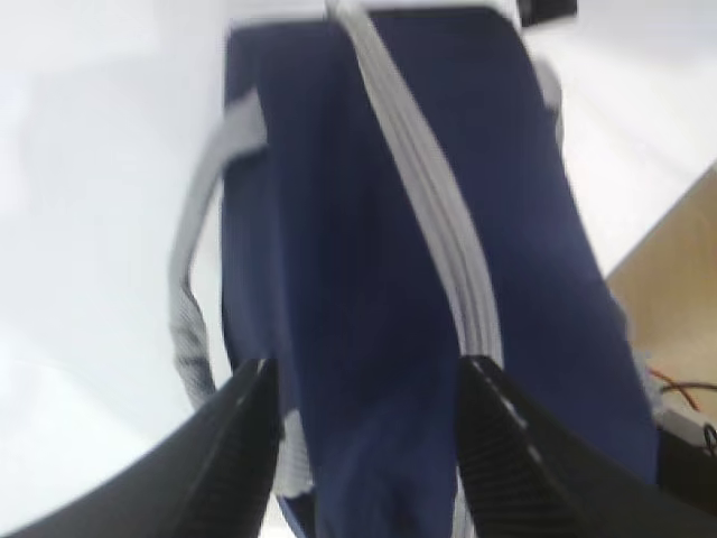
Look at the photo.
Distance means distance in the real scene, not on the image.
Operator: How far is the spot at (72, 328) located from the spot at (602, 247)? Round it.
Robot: 15 inches
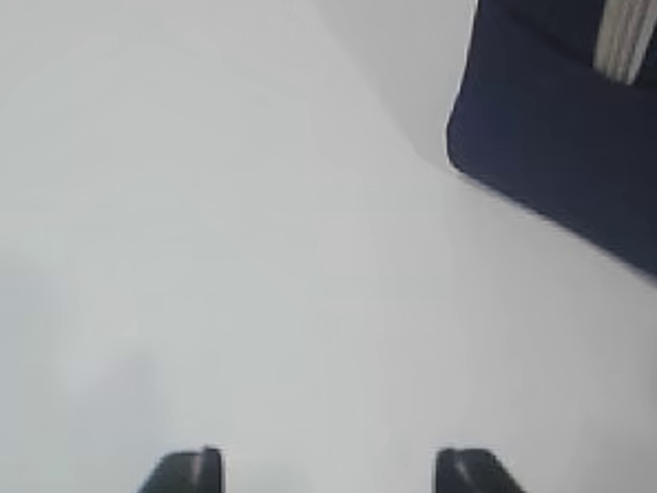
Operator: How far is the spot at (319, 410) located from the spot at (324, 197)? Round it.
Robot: 3 inches
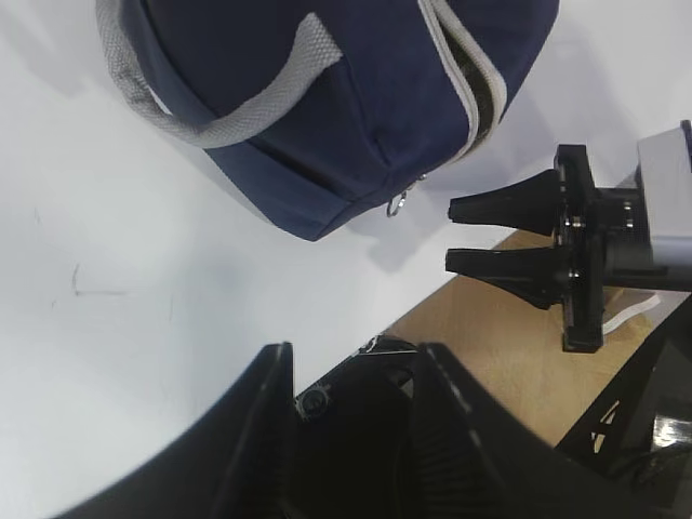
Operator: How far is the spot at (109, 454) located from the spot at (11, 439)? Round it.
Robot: 2 inches
